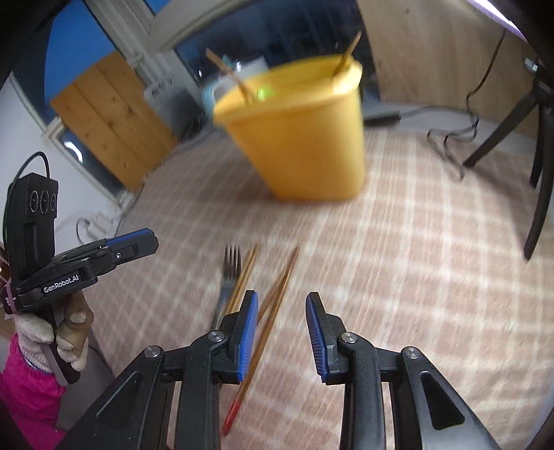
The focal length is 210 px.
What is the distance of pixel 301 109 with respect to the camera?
13.5cm

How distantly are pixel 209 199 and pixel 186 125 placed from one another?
486 mm

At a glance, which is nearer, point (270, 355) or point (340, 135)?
point (340, 135)

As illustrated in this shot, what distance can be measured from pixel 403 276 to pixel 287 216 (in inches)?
5.90

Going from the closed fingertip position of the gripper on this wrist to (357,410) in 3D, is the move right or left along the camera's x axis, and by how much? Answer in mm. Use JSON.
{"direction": "right", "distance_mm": 21}

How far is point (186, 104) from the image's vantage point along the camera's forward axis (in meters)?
0.59

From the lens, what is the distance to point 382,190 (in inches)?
8.89

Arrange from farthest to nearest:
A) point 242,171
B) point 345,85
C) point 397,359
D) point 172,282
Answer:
point 242,171, point 172,282, point 345,85, point 397,359

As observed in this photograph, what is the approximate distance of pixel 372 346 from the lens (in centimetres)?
7.5

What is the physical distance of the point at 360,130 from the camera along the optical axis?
0.569ft

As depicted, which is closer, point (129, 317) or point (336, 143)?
point (336, 143)

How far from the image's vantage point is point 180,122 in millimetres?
596

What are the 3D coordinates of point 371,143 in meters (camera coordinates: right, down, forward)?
(0.138, -0.144, 0.273)

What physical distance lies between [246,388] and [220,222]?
221 millimetres

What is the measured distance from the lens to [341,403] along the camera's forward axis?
0.440 feet

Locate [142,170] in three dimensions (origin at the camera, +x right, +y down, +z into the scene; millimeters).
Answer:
(-420, -216, 536)

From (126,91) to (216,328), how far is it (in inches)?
27.63

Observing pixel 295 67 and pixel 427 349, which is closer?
pixel 427 349

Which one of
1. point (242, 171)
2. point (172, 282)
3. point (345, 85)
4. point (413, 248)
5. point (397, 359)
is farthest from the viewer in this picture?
point (242, 171)

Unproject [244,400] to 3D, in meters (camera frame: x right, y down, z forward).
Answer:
(-0.033, 0.154, 0.162)

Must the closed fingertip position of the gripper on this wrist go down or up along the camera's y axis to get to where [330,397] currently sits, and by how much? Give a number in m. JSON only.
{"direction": "down", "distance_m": 0.096}

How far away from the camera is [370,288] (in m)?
0.18

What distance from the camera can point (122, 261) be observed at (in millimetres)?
146

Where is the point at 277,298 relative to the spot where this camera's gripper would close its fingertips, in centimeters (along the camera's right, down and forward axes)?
(-0.2, 2.2, 8.0)

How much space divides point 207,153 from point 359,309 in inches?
17.74

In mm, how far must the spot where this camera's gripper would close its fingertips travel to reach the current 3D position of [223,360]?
67

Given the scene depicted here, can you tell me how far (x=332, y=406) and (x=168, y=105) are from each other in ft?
2.72
